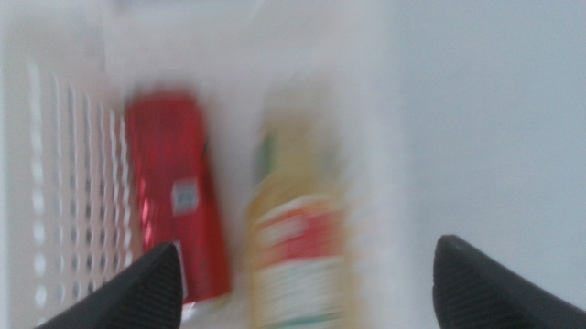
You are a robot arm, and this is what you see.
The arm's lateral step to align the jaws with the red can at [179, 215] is 0.080 metres to the left.
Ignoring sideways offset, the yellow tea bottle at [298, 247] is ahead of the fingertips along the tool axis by 0.110 metres.
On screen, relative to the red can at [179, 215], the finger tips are lower.
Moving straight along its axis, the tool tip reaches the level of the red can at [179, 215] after 0.145 metres.
